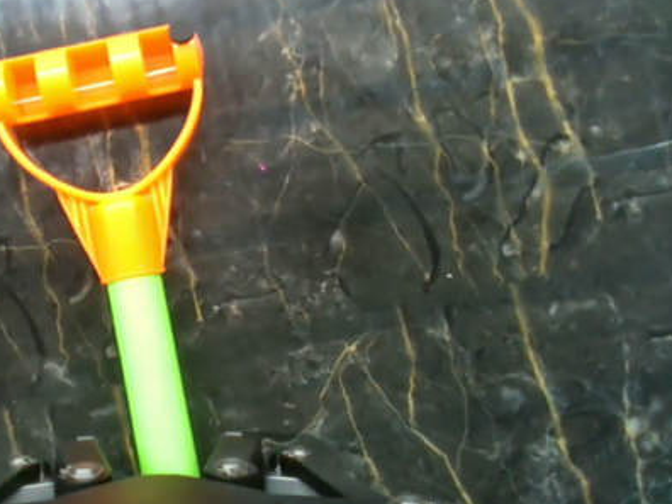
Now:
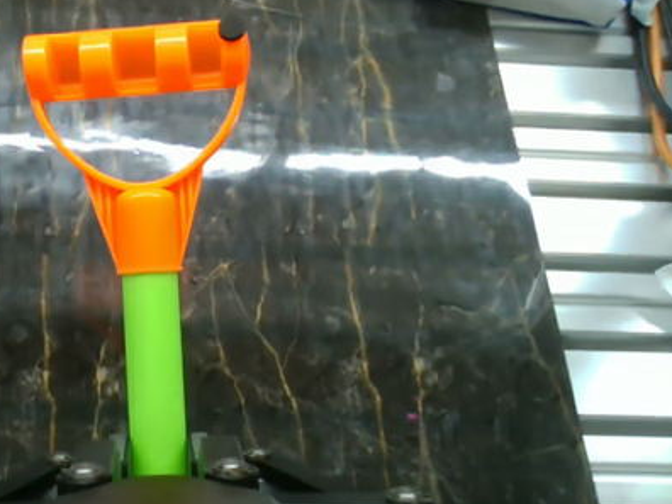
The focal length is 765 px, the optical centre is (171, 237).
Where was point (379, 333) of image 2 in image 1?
[574, 395]
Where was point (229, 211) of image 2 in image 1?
[342, 267]
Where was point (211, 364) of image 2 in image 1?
[362, 485]
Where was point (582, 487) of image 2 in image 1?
out of view
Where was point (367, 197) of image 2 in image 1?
[531, 202]
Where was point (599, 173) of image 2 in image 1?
out of view
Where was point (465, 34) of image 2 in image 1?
out of view
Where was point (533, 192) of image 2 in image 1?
out of view
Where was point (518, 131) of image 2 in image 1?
out of view
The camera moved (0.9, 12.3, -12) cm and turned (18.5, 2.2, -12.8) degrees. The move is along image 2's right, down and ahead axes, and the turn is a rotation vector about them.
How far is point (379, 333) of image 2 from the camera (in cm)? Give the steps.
In image 1: (574, 395)
Lens distortion: small
Corrected for the turn = (574, 395) rotated by (-18.5, -2.2, 12.8) degrees = (515, 773)
Disparity in y = 773 - 333 = 440 px
Pixels from centre = 773 - 237 = 536 px
Depth = (focal length · move down - pixels from centre · move ahead) / disparity = (765 · 12.3 - 536 · (-12)) / 440 = (9409.5 - (-6432)) / 440 = 15841.5 / 440 = 36.0 cm
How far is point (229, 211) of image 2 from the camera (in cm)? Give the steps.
In image 1: (342, 267)
Lens distortion: small
Corrected for the turn = (342, 267) rotated by (-18.5, -2.2, 12.8) degrees = (283, 561)
Disparity in y = 561 - 211 = 350 px
Pixels from centre = 561 - 237 = 324 px
Depth = (focal length · move down - pixels from centre · move ahead) / disparity = (765 · 12.3 - 324 · (-12)) / 350 = (9409.5 - (-3888)) / 350 = 13297.5 / 350 = 38.0 cm
